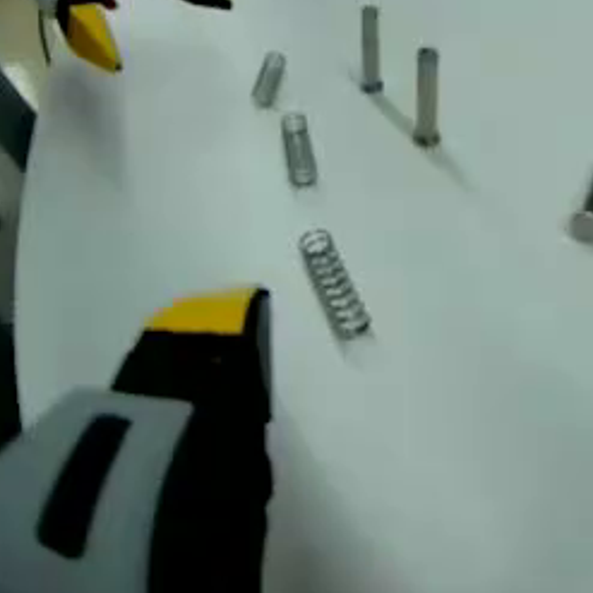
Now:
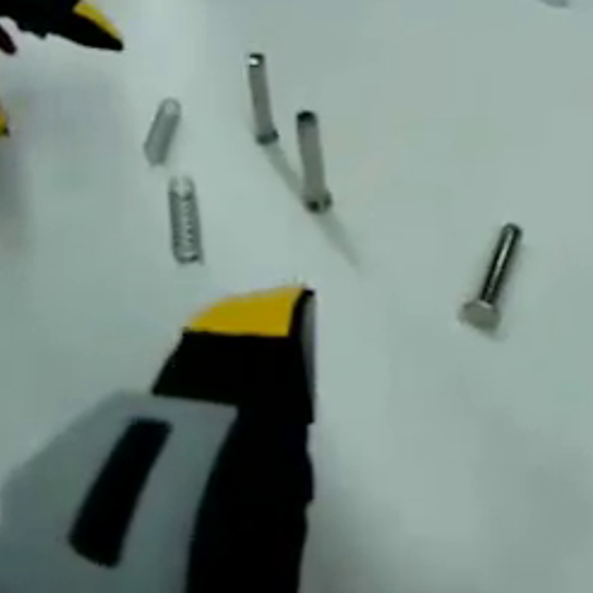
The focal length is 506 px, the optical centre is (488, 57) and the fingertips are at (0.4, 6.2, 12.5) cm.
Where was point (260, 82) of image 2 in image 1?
[372, 33]
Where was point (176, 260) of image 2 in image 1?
[292, 185]
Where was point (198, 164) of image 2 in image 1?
[305, 108]
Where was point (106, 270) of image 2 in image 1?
[215, 195]
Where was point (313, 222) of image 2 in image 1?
[422, 155]
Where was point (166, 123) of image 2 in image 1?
[272, 73]
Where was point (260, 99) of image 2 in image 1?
[371, 49]
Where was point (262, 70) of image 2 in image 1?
[375, 23]
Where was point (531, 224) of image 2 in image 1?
out of view
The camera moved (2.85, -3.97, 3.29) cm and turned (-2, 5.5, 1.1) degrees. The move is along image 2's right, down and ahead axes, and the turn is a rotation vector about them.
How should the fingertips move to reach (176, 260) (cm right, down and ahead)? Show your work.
Same point in image 1: (292, 185)
Lens distortion: too large to triangulate
Depth ≈ 20.2 cm
Right of the camera ≈ -15.5 cm
Down from the camera ≈ 10.1 cm
Offset = (right, down, depth) − fingertips = (-15.5, 10.1, 20.2) − (0.4, 6.2, 12.5) = (-15.9, 3.9, 7.7) cm
Between the fingers? no
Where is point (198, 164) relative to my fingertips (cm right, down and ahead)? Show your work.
Same point in image 1: (305, 108)
Lens distortion: too large to triangulate
Depth ≈ 26.5 cm
Right of the camera ≈ -17.6 cm
Down from the camera ≈ 6.5 cm
Offset = (right, down, depth) − fingertips = (-17.6, 6.5, 26.5) − (0.4, 6.2, 12.5) = (-18.0, 0.3, 14.0) cm
Between the fingers? no
